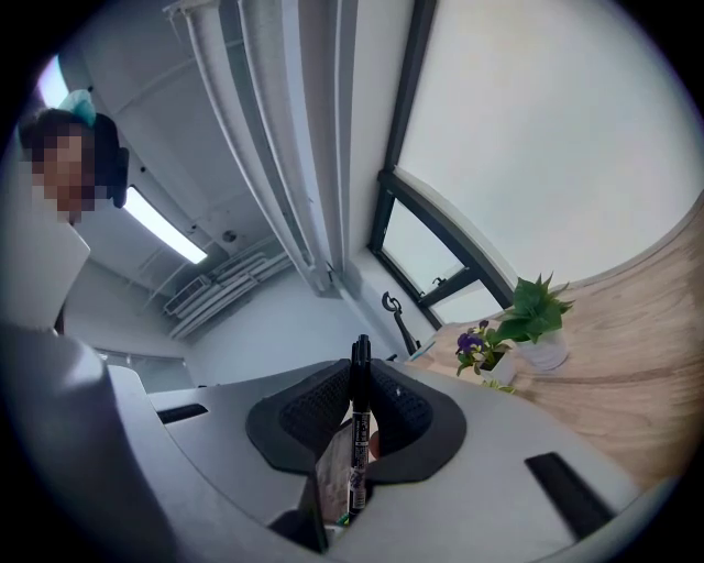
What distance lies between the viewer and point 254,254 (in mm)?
2499

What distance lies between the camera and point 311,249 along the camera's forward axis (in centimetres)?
167.2

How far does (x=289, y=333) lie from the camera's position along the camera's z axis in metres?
2.499

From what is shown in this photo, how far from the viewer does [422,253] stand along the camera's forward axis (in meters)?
1.303

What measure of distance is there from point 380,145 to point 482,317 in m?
1.363

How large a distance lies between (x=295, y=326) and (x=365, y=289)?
136.6cm

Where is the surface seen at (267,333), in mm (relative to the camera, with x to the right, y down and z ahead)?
(-1496, 917, 2481)

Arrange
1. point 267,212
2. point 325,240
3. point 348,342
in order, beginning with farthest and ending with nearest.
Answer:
point 348,342 → point 325,240 → point 267,212

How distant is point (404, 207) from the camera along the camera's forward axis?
44.92 inches

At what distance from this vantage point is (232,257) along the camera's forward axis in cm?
239.1

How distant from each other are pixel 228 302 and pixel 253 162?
2.648 metres

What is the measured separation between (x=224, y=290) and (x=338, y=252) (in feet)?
6.434

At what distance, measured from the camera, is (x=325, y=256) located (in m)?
2.111

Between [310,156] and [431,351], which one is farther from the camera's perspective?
[310,156]

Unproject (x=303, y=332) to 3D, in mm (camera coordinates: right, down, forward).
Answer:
(-882, 869, 2516)

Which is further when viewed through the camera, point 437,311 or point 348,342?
point 348,342

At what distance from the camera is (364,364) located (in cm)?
10.5
